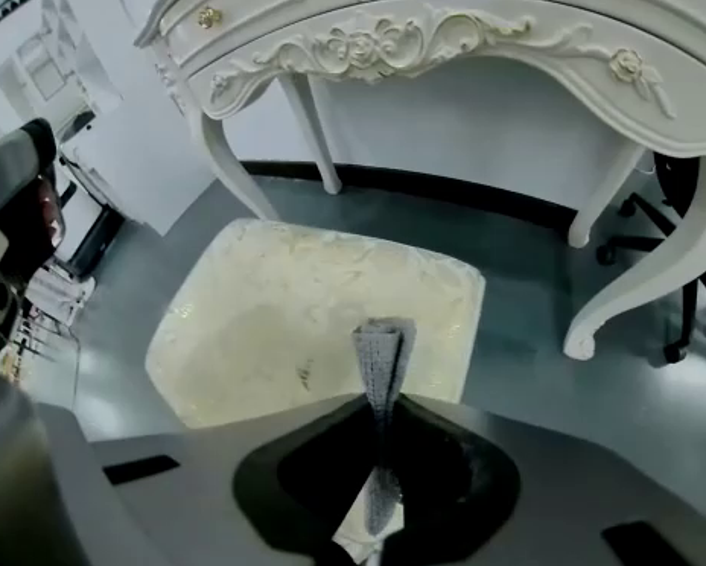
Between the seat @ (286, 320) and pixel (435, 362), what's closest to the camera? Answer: pixel (435, 362)
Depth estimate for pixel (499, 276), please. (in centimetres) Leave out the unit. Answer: 60.1
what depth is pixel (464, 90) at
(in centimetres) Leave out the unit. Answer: 45.3
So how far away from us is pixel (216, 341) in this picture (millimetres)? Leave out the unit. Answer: 213
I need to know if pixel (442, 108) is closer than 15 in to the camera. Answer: No.
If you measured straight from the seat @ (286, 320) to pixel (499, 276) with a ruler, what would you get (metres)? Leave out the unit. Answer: 0.640
